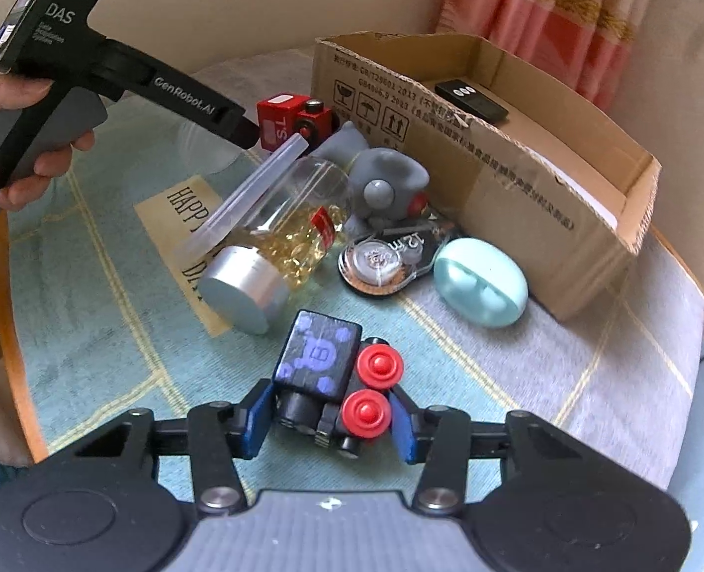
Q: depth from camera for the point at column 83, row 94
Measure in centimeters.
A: 13.1 centimeters
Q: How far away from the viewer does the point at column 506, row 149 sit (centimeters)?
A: 17.8 centimeters
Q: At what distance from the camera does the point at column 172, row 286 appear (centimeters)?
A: 18.4 centimeters
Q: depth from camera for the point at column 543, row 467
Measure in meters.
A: 0.059 meters
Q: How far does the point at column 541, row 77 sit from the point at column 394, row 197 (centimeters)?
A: 29.5 centimeters
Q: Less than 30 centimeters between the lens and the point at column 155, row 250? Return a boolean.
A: True
